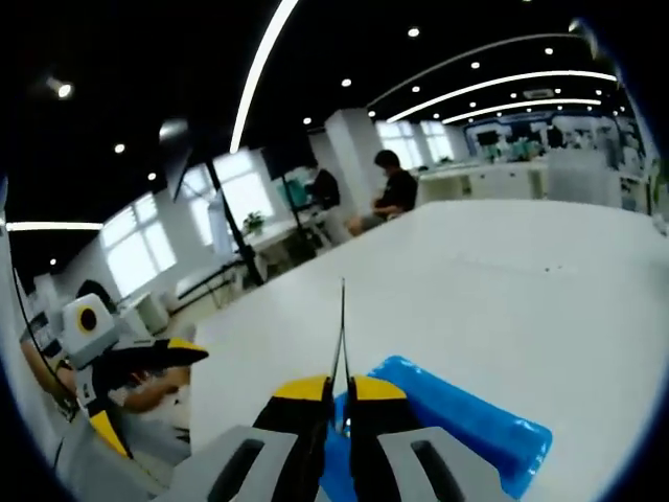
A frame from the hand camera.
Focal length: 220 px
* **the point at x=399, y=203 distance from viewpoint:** 1.93 meters.
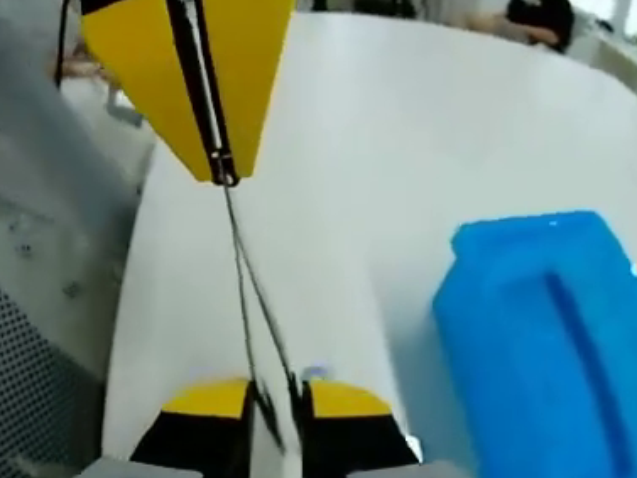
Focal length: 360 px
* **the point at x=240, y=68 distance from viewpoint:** 0.07 meters.
